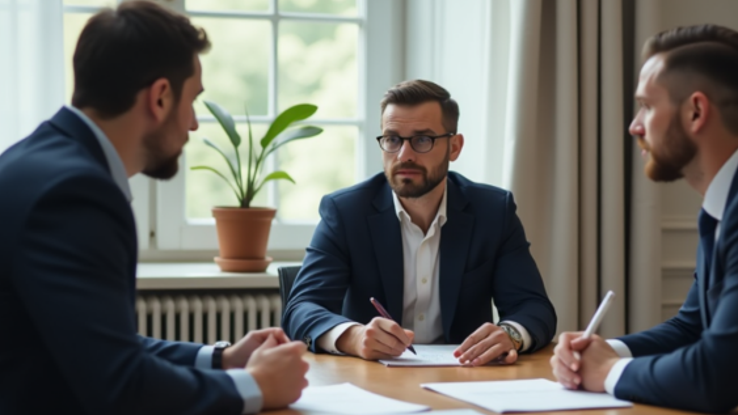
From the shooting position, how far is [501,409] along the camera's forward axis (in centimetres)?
162

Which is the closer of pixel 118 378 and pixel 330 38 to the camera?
pixel 118 378

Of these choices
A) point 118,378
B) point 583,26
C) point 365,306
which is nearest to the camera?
point 118,378

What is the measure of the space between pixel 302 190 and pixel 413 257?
3.79ft

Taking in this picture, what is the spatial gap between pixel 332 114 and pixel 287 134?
37 cm

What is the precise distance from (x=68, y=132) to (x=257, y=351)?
477 mm

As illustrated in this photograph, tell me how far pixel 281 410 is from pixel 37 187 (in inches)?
20.1

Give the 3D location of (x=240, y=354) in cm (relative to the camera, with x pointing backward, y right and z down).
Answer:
(-185, -23, 27)

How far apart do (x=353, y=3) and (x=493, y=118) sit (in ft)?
2.71

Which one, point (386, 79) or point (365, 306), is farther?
point (386, 79)

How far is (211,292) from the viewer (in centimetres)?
345

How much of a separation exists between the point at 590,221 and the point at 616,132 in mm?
311

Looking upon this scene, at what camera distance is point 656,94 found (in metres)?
1.90

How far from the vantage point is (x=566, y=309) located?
3313 millimetres

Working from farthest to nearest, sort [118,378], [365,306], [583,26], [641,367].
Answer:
1. [583,26]
2. [365,306]
3. [641,367]
4. [118,378]

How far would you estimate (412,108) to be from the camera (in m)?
2.80

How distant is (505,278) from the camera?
2679 mm

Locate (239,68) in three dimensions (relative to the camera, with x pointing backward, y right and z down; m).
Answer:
(-3.76, -0.48, -0.52)

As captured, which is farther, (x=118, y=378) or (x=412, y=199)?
(x=412, y=199)

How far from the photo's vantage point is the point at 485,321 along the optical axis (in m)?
2.74

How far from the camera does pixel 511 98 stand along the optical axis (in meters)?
3.31

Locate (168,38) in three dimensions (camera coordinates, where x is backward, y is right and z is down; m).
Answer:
(-1.73, -0.34, -0.29)

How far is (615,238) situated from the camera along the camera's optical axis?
11.0 ft
